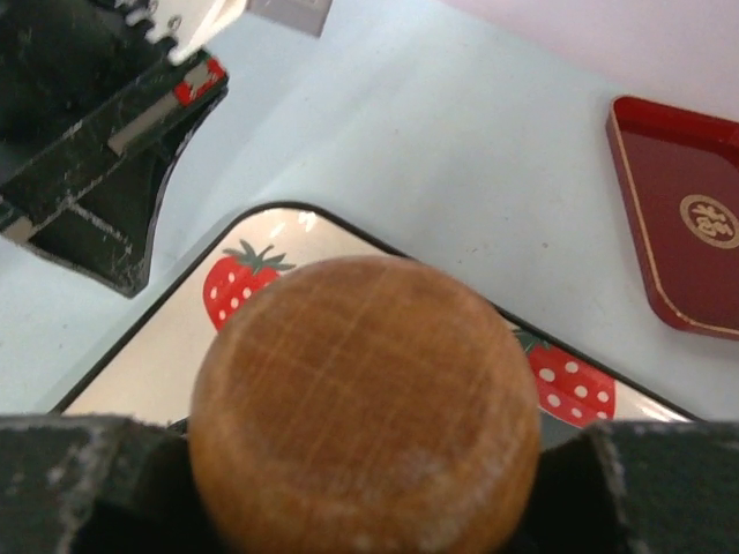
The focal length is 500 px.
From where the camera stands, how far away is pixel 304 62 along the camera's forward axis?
421 mm

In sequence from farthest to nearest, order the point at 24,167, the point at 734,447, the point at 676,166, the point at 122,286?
1. the point at 676,166
2. the point at 122,286
3. the point at 24,167
4. the point at 734,447

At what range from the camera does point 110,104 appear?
0.538 ft

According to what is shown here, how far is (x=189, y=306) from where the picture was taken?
28.0 cm

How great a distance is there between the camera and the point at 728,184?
0.438 metres

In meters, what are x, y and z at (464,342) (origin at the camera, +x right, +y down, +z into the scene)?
(0.012, 0.008, 0.061)

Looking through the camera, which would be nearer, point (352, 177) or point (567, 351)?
point (567, 351)

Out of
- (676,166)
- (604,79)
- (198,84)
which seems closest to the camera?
(198,84)

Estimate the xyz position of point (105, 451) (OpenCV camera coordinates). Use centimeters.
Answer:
(-2.0, 1.3, 3.8)

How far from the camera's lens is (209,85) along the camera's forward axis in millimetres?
183

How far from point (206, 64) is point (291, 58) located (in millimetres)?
267

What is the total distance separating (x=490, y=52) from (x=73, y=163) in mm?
419

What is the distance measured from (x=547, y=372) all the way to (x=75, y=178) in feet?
0.861

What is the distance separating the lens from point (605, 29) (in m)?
0.466

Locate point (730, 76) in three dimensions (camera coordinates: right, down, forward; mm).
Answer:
(333, -185, 449)

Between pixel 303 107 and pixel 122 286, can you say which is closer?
pixel 122 286

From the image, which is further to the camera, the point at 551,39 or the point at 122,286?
the point at 551,39

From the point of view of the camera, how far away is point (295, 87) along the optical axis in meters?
0.402

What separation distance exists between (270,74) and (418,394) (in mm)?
401

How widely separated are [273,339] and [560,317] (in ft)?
0.988

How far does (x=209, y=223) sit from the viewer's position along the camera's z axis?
31.7cm

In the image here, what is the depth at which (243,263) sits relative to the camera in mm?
299

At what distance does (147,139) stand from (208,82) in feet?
0.099
